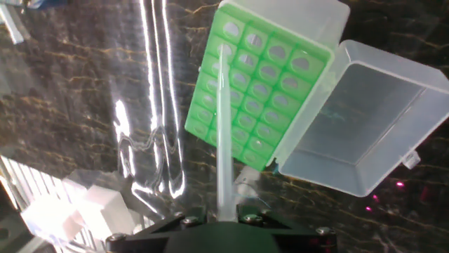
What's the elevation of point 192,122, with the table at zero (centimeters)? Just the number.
13.5

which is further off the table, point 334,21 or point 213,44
point 213,44

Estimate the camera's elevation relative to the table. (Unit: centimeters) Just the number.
33.2

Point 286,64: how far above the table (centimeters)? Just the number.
13.4

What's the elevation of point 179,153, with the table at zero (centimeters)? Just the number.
0.0

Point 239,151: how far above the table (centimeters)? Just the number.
13.5

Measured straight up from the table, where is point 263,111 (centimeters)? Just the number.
13.5

